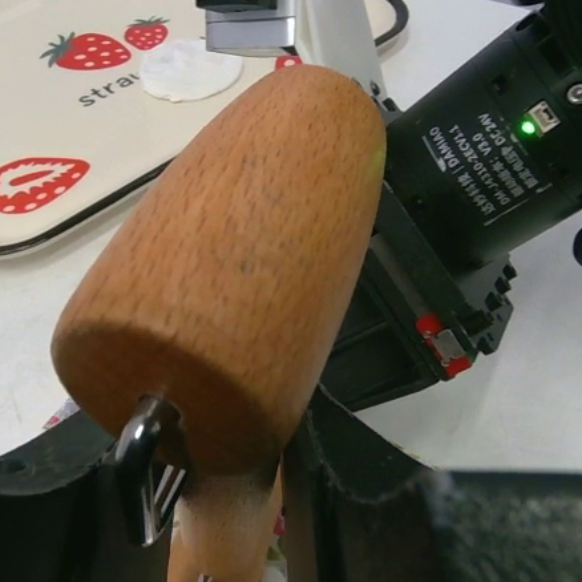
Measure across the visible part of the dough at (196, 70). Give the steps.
Actual size ≈ 7.0 cm
Edge pixels: (140, 70), (241, 70)
Apparent size = 241 - 140 = 101 px
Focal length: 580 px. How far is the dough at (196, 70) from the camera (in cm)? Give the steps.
Depth = focal length · actual size / apparent size = 580 · 7.0 / 101 = 40.2 cm
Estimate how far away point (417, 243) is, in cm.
16.2
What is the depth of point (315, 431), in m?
0.09
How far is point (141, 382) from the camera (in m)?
0.07
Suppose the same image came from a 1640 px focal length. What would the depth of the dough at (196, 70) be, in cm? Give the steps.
Depth = focal length · actual size / apparent size = 1640 · 7.0 / 101 = 113.7 cm
